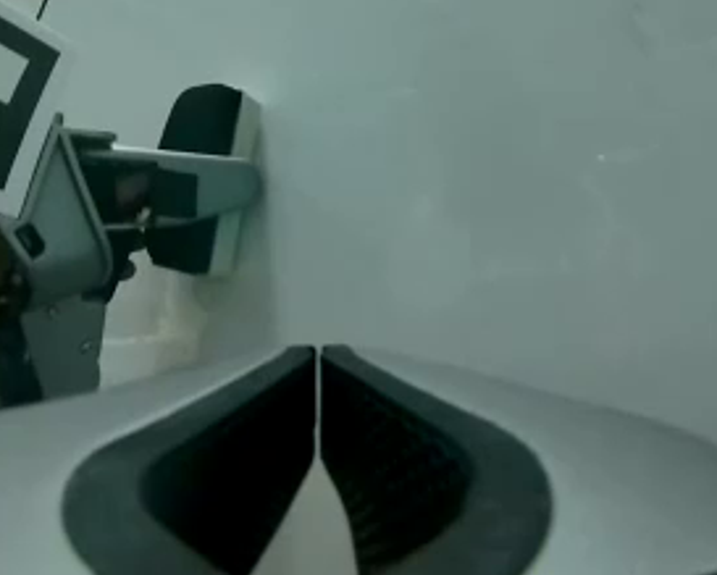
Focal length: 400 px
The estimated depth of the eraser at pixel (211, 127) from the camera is 200 mm.
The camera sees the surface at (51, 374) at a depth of 142 mm.
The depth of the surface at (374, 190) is 192 mm.
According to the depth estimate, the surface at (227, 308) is 227 mm from the camera.
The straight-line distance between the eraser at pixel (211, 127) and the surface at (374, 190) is 100 mm.
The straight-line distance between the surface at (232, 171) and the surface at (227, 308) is 81 mm.
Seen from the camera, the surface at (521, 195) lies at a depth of 164 mm.
